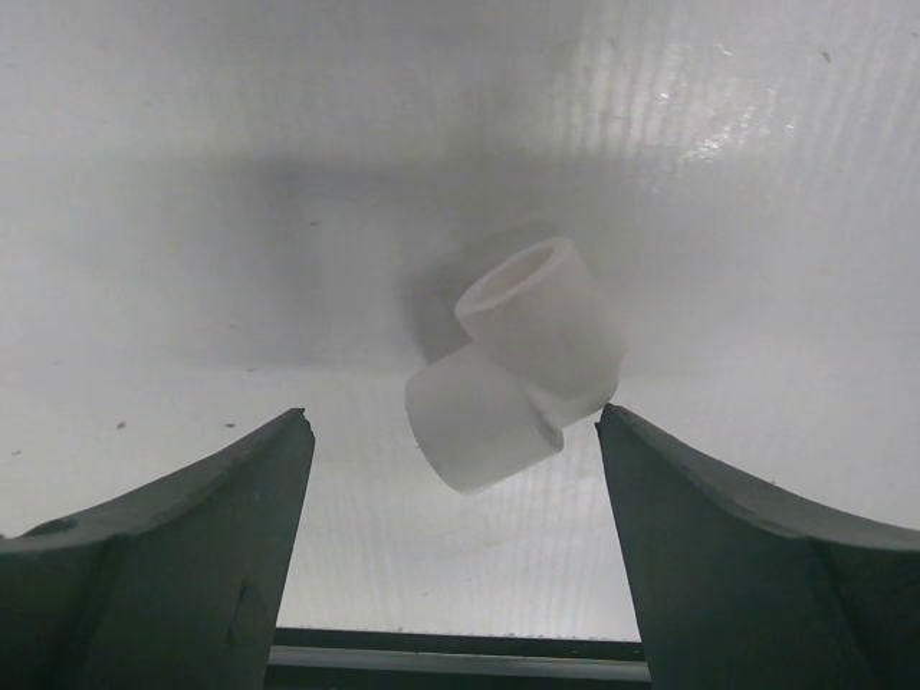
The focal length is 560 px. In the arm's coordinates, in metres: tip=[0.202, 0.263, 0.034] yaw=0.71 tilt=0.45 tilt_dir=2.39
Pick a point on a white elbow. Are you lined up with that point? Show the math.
White elbow: at (518, 367)
Spot straight below the gripper: (456, 418)
Offset right in the image ≈ 0.016 m
Offset up in the image ≈ 0.017 m
Image right, in the arm's axes = (cos(yaw), sin(yaw)) = (cos(0.71), sin(0.71)) = (0.758, 0.652)
Image up, in the arm's axes = (-sin(yaw), cos(yaw)) = (-0.652, 0.758)
Move = offset right · image right + offset up · image up = 0.016 · (0.758, 0.652) + 0.017 · (-0.652, 0.758) = (0.001, 0.023) m
New position = tip + move = (0.202, 0.263) + (0.001, 0.023) = (0.203, 0.286) m
Distance to move = √(0.001² + 0.023²) = 0.023 m
Lined up (within 0.02 m)? 0.023 ≥ 0.02, so no
